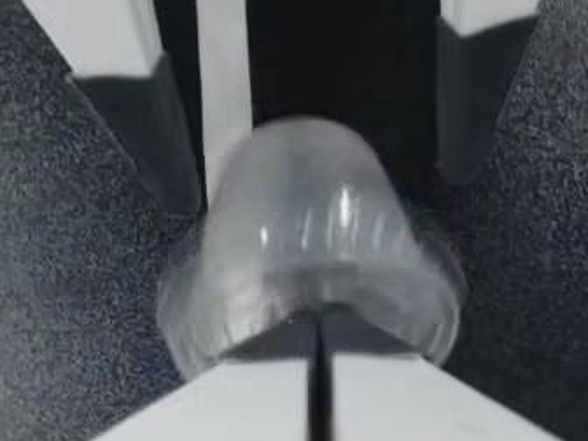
the spot at (x=315, y=102) depth estimate: 7.7 inches.
distance camera to the spot at (x=562, y=133): 7.7 inches.
measured depth of the spot at (x=382, y=109): 7.7 inches.
point-to-point distance the spot at (x=562, y=133)–the spot at (x=382, y=109): 1.2 inches.
Distance (the spot at (x=315, y=102), the spot at (x=503, y=263)): 1.7 inches.
